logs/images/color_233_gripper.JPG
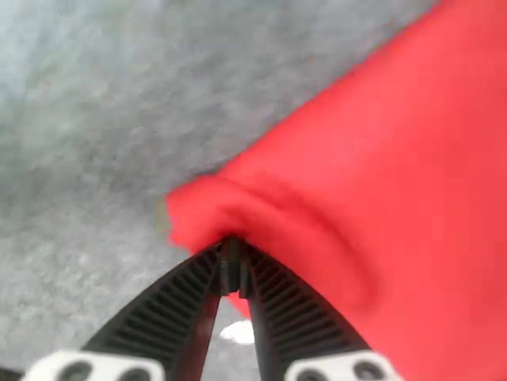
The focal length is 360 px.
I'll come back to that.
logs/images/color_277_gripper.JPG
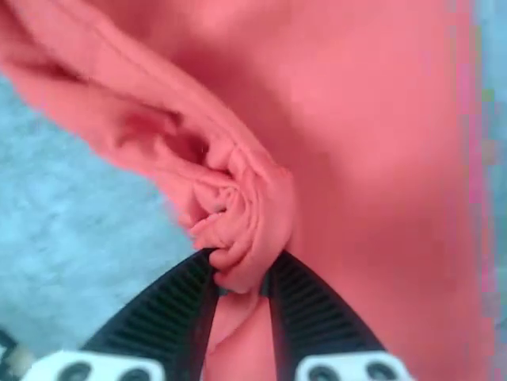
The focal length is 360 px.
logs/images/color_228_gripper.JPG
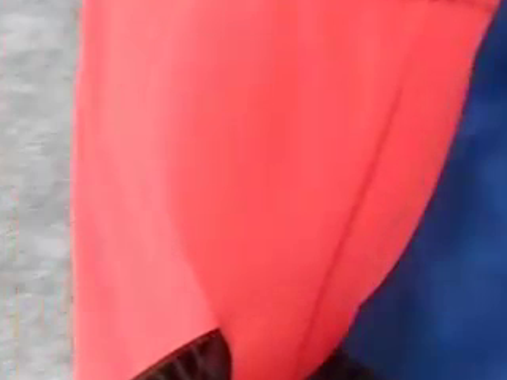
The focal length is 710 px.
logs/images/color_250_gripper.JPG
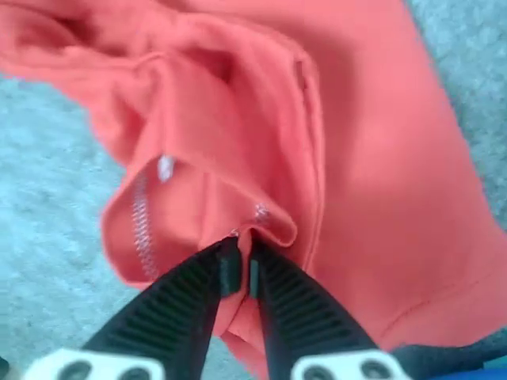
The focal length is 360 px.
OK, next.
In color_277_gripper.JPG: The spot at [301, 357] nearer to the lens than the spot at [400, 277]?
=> Yes
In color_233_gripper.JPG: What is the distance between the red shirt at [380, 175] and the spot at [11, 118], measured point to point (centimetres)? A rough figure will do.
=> About 13 centimetres.
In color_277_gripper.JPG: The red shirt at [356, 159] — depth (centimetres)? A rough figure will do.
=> It's 12 centimetres away.
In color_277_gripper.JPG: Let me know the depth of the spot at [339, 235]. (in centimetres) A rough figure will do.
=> Roughly 14 centimetres.
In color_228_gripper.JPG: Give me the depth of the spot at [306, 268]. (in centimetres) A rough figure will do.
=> Looks like 12 centimetres.
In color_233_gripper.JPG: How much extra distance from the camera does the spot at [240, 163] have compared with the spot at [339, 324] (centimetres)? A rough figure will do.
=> The spot at [240, 163] is farther by 4 centimetres.
